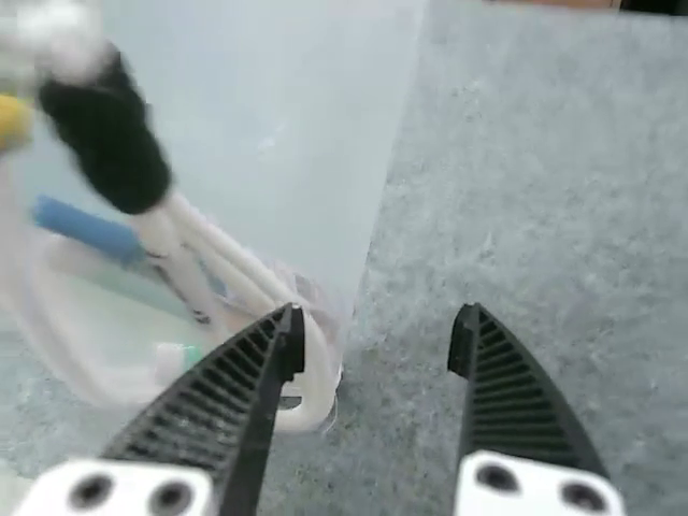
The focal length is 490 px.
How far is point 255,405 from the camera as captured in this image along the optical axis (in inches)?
3.92

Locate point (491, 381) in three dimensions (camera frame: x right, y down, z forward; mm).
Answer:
(32, 27, 101)

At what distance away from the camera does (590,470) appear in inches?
3.12

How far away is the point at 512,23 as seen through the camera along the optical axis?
430 mm

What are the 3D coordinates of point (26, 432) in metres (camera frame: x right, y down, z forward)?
(-0.187, 0.108, 0.292)

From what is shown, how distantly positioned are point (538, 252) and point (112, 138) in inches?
9.90

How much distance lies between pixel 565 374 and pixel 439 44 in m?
0.309

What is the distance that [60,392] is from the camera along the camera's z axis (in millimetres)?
304

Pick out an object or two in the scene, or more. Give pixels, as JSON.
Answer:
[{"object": "pouch wall", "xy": [302, 129]}]

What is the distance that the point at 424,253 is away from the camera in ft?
1.013

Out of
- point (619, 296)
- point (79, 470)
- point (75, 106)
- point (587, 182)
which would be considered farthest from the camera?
point (587, 182)

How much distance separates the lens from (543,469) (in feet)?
0.249

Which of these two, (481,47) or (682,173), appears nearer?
(682,173)

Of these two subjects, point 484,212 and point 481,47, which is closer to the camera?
point 484,212

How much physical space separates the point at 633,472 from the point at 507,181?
18.4cm

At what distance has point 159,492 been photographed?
0.077 meters

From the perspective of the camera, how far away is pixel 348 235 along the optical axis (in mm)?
329

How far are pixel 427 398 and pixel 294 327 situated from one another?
153 millimetres
